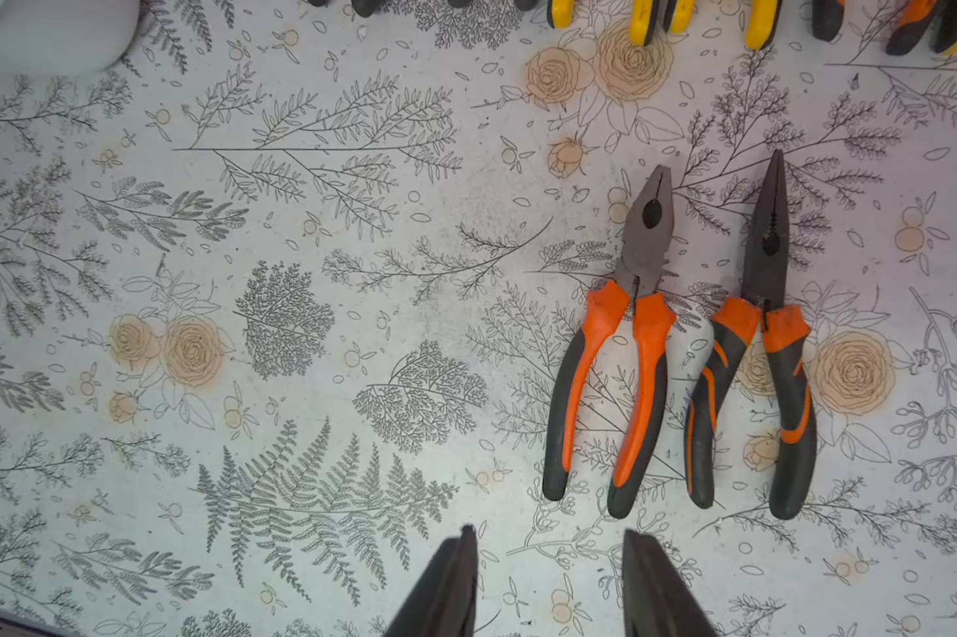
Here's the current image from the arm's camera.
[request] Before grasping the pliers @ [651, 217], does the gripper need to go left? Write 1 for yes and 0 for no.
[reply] 0
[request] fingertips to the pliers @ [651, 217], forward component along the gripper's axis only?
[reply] ~153 millimetres
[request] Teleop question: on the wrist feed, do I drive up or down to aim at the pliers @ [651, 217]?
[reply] Up
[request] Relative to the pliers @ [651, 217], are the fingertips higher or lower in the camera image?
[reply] Lower
